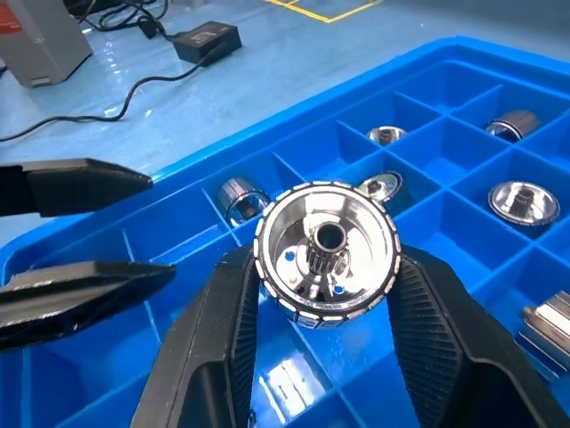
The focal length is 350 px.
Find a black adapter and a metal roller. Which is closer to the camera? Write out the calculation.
Black adapter: at (206, 40), depth: about 46.3 cm
Metal roller: at (326, 254), depth: about 8.8 cm
Compare the depths: 8.8 < 46.3
Closer to the camera: metal roller
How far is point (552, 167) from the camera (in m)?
0.19
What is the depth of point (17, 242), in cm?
19.5
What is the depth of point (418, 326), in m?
0.08
